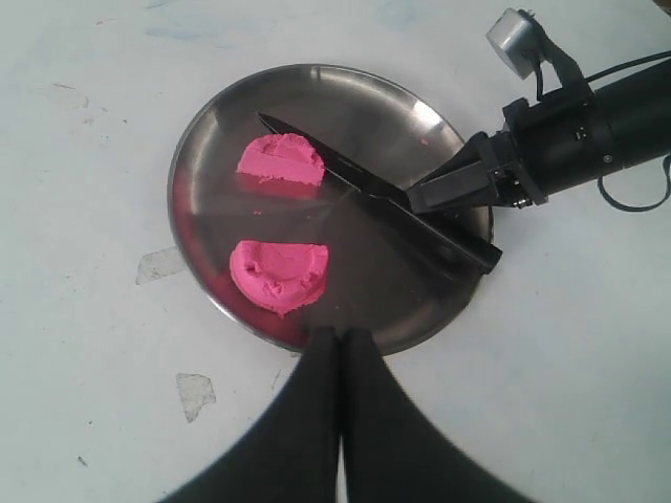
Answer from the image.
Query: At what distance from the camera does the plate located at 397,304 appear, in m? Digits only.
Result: 0.394
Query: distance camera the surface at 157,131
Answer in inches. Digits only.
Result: 16.5
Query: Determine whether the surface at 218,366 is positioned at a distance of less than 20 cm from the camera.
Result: nope
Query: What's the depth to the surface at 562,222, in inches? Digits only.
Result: 18.4
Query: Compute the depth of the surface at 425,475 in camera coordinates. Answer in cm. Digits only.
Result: 6.4
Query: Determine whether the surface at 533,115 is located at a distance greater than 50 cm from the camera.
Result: nope
